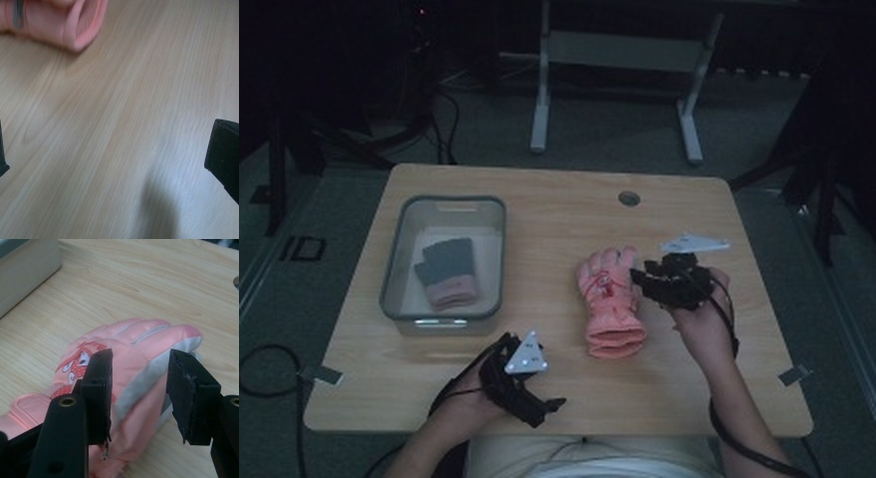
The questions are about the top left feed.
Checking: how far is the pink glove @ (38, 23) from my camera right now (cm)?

About 15 centimetres

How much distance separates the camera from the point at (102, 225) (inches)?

About 4 inches

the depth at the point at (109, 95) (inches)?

About 6 inches

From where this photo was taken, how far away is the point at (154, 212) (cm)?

About 11 centimetres

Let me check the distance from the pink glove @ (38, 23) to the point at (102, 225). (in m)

About 0.14 metres

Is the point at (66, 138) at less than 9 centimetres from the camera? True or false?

False

